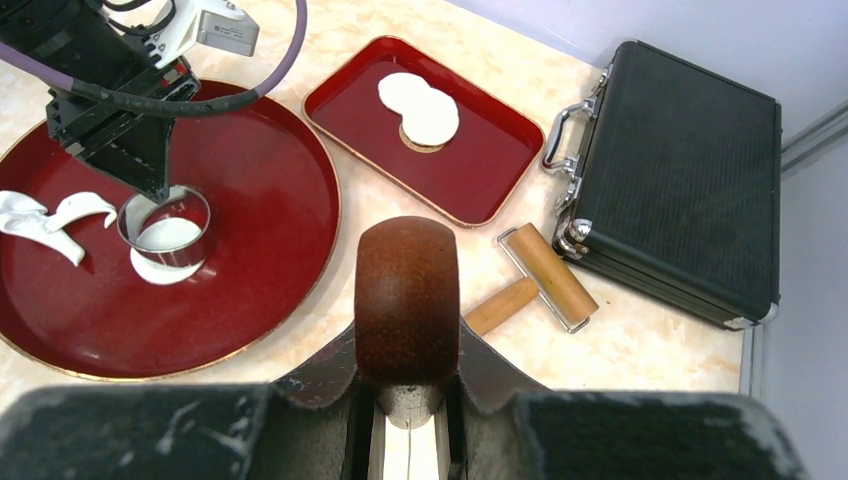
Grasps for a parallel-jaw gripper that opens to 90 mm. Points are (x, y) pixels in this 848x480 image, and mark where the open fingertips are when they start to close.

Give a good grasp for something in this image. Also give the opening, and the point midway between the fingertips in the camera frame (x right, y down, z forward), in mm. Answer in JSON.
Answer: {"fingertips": [[443, 102], [450, 60]], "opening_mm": 69, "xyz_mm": [27, -196, 522]}

